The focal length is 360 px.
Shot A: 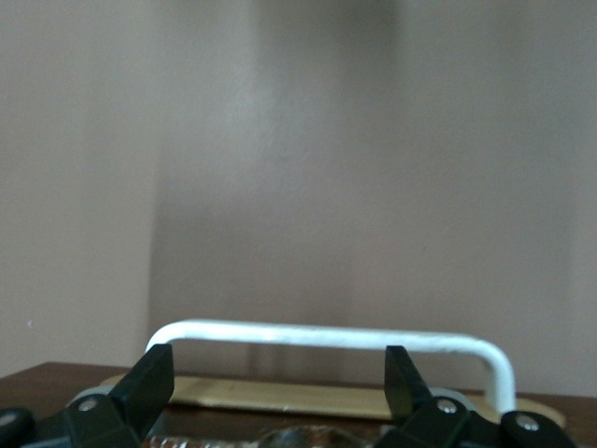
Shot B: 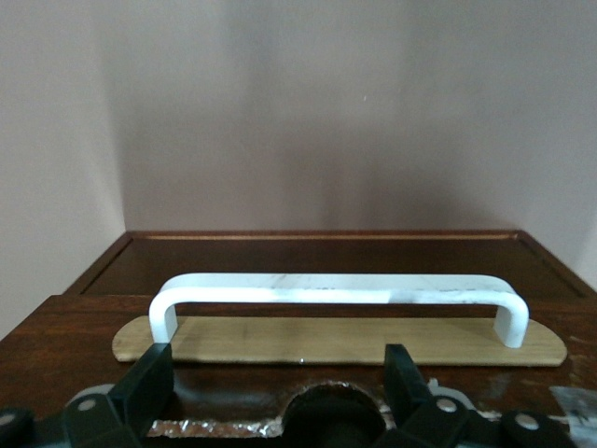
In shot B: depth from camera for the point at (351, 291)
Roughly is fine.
around 15 centimetres

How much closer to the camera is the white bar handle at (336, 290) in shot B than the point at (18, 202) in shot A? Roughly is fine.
17 centimetres

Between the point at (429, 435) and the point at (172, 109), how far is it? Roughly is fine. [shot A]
around 31 centimetres

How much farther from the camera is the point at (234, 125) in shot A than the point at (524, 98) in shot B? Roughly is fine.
5 centimetres

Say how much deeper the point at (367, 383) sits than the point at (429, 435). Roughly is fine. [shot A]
around 21 centimetres

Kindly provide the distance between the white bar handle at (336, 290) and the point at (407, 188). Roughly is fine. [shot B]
around 17 centimetres

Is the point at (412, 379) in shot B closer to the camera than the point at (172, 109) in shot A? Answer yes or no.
yes

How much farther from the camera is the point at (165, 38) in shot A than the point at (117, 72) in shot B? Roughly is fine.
6 centimetres

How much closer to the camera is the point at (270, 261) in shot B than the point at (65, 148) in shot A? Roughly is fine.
5 centimetres

